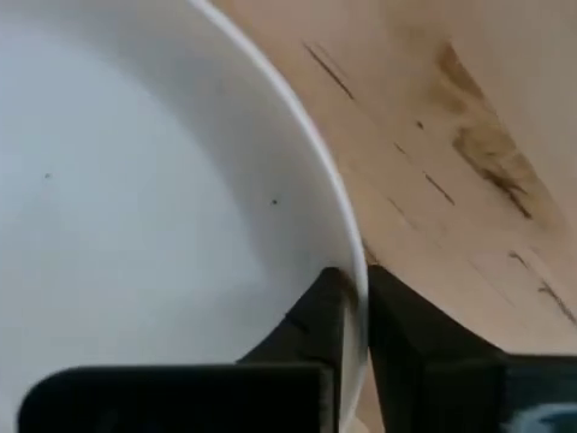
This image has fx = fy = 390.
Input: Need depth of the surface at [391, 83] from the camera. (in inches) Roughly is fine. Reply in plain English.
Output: From where the picture was taken, the surface at [391, 83] is about 4in away.
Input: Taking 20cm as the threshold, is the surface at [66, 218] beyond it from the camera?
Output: Nope.
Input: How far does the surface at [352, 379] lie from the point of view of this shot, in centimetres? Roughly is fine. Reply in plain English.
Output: Seen from the camera, the surface at [352, 379] lies at a depth of 10cm.
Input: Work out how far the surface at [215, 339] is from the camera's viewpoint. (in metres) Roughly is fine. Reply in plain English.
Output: From the viewpoint of this photo, the surface at [215, 339] is 0.13m away.
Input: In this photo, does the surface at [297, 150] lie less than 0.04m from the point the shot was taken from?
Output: Nope.
